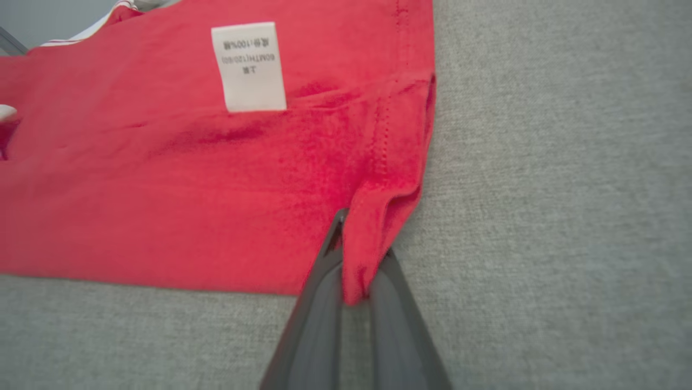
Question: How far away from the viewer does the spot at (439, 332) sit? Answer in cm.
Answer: The depth is 8.1 centimeters.

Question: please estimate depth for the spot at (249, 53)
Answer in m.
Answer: 0.102 meters or so.

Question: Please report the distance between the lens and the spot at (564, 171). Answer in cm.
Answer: 9.2 centimeters or so.

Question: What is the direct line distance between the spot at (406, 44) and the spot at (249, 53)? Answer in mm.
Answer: Approximately 73 millimeters.

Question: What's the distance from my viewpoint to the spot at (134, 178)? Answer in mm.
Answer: 126 millimeters or so.

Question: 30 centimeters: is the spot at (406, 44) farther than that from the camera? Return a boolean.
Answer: false

